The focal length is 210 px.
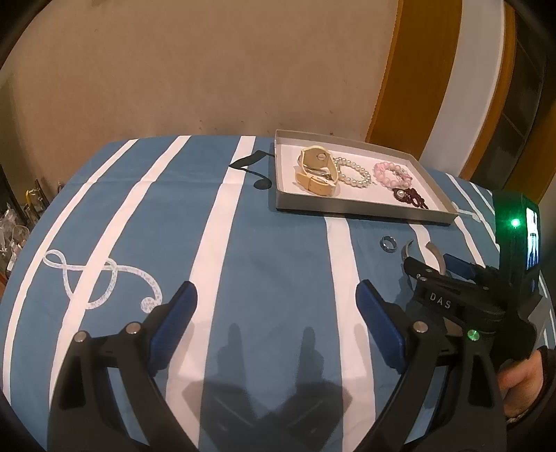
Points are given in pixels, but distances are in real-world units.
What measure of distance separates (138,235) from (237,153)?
0.690ft

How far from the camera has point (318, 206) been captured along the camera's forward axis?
0.791ft

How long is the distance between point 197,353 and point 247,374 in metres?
0.041

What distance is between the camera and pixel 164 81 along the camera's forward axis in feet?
1.068

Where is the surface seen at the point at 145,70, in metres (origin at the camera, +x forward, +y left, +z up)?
(0.296, 0.279, 0.333)

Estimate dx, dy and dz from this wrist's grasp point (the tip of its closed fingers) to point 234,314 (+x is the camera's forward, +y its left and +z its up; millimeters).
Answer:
(30, 34, -36)

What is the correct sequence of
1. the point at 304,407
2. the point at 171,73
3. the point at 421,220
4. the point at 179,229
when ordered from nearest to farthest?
the point at 304,407
the point at 179,229
the point at 421,220
the point at 171,73

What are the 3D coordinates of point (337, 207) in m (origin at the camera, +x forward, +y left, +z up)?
(0.243, -0.072, 0.023)

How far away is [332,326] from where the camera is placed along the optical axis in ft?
0.528

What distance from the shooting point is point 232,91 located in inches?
14.21

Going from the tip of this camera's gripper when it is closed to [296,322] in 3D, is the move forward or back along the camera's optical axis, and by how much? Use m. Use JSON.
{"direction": "forward", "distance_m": 0.031}

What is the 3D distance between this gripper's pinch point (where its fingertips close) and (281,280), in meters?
0.059

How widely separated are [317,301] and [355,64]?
42.4cm

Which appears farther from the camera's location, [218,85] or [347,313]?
[218,85]

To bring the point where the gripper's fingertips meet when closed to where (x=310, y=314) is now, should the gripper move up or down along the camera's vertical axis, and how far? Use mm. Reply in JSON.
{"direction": "down", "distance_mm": 39}

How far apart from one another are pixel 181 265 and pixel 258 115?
350 millimetres

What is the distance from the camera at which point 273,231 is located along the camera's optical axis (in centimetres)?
22.6

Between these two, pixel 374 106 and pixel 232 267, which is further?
pixel 374 106

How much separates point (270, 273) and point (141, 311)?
0.124 meters

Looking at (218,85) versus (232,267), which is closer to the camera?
(232,267)

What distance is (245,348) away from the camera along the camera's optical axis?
0.142m

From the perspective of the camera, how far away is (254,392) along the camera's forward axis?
0.390 feet

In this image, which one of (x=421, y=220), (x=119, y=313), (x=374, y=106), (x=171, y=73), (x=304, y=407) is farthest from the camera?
(x=374, y=106)

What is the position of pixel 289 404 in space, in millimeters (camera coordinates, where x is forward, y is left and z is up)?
(114, -9, -128)

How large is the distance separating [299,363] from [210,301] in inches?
3.46

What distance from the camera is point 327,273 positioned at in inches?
7.75

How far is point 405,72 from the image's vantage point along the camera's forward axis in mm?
287
